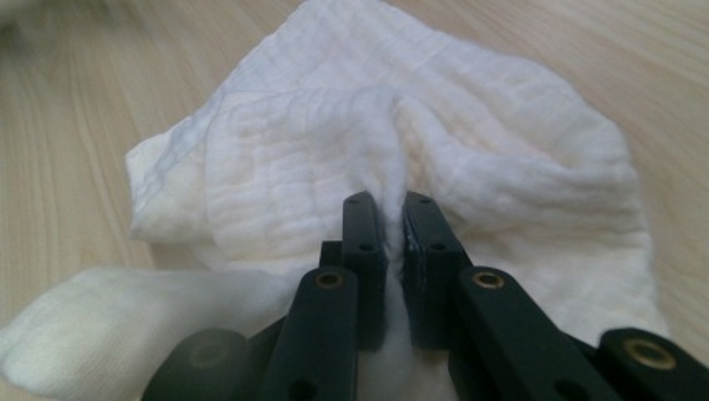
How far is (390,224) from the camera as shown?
9.4 cm

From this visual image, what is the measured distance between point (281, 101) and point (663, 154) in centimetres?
13.0

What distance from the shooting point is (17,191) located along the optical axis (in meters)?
0.174

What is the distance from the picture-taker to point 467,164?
0.320ft

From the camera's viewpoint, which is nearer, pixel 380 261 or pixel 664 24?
pixel 380 261

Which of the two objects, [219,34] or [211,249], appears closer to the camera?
[211,249]

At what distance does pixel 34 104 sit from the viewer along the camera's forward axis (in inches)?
8.25

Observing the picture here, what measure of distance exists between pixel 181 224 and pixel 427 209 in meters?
0.076

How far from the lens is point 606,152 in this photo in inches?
3.69

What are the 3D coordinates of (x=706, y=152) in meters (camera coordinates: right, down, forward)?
(0.110, -0.015, 0.113)

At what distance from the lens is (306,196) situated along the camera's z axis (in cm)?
11.0

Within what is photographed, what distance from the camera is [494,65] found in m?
0.123

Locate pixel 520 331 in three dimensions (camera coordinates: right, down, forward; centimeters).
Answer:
(2.5, 2.0, 5.5)

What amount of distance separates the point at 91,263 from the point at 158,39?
14.3cm

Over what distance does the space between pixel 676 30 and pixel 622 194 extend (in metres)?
0.098

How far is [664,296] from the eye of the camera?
0.091m

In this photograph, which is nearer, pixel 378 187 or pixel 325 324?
pixel 325 324
